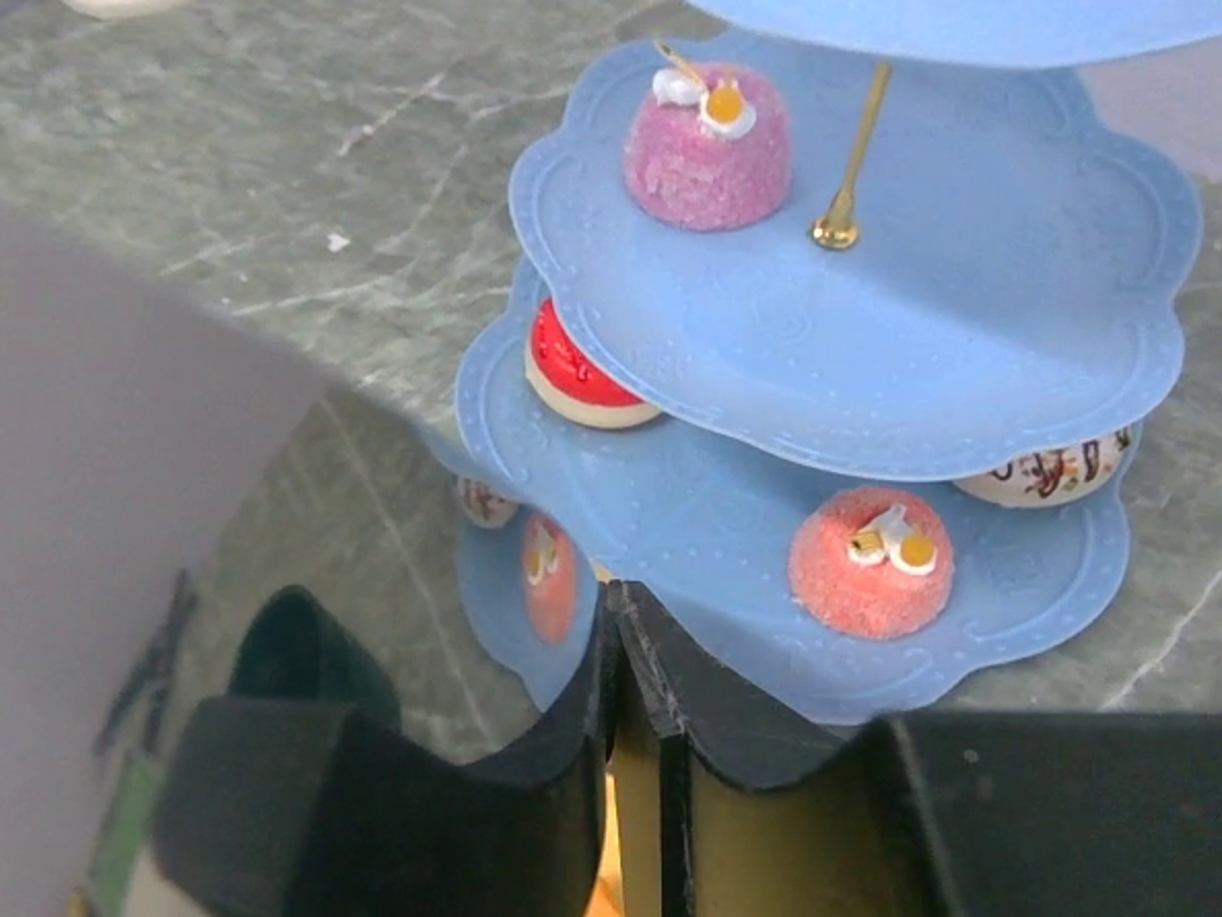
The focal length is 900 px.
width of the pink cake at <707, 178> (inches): 2
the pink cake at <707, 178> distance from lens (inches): 11
